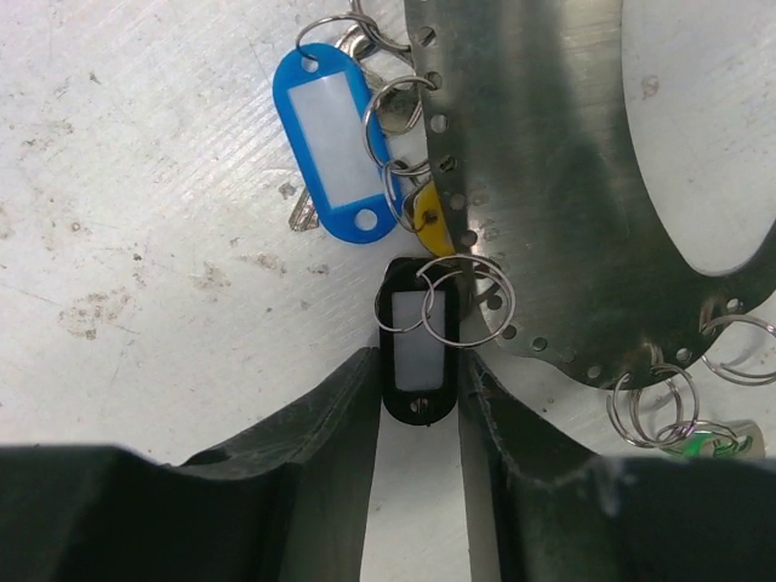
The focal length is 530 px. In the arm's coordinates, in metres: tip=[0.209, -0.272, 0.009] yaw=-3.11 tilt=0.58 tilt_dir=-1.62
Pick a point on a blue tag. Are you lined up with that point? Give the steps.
Blue tag: at (323, 96)
Going straight down, the gripper lands at: (417, 357)
Gap right in the image ≈ -0.022 m
Gap up in the image ≈ 0.070 m
Image right, in the arm's axes = (cos(yaw), sin(yaw)) = (cos(-3.11), sin(-3.11)) = (-1.000, -0.032)
Image up, in the arm's axes = (-sin(yaw), cos(yaw)) = (0.032, -1.000)
Move = gap right * image right + gap up * image up = -0.022 * (-1.000, -0.032) + 0.070 * (0.032, -1.000) = (0.024, -0.069) m
Goal = tip + move = (0.209, -0.272) + (0.024, -0.069) = (0.233, -0.341) m
Distance to move = sqrt(0.024^2 + (-0.069)^2) = 0.073 m
Lined up (within 0.02 m)? 0.073 >= 0.02, so no
